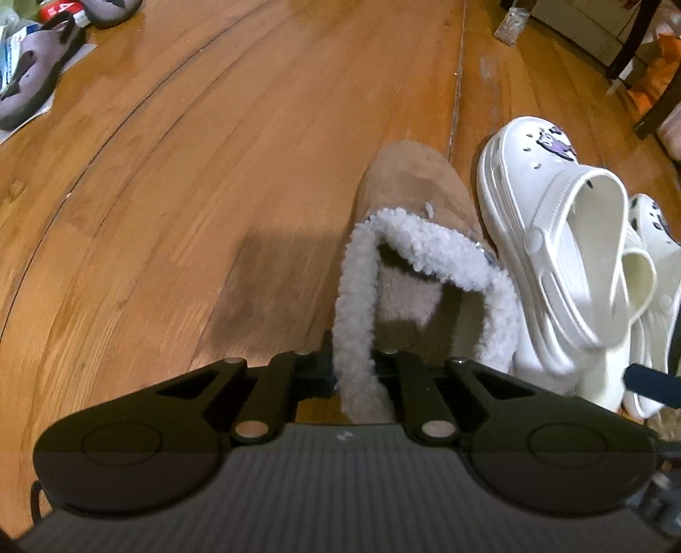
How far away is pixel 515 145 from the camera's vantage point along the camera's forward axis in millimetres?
234

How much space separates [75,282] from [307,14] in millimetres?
506

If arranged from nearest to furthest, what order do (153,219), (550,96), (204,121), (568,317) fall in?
1. (568,317)
2. (153,219)
3. (204,121)
4. (550,96)

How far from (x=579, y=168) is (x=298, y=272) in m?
0.23

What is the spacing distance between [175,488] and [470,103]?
1.482 feet

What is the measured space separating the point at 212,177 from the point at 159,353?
0.505 ft

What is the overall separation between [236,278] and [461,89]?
375 mm

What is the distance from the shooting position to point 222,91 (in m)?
0.30

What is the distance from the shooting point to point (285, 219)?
0.821 ft

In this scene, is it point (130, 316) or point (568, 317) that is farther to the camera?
point (130, 316)

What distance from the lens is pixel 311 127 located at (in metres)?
0.29

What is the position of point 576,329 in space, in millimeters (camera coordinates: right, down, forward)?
(153, 41, 164)

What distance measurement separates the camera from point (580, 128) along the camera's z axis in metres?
0.41

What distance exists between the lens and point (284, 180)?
26.5 centimetres

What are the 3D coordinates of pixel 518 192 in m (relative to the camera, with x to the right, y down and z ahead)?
(0.134, -0.057, 0.213)

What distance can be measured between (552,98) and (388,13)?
1.110 feet

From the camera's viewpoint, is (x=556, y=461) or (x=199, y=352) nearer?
(x=556, y=461)

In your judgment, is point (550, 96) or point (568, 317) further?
point (550, 96)

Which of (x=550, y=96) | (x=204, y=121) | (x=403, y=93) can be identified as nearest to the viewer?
(x=204, y=121)

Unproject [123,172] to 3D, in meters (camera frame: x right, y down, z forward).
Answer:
(-0.213, -0.091, 0.244)

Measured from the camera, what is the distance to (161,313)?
0.21 m

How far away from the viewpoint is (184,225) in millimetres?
235

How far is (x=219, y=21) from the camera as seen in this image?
369 mm
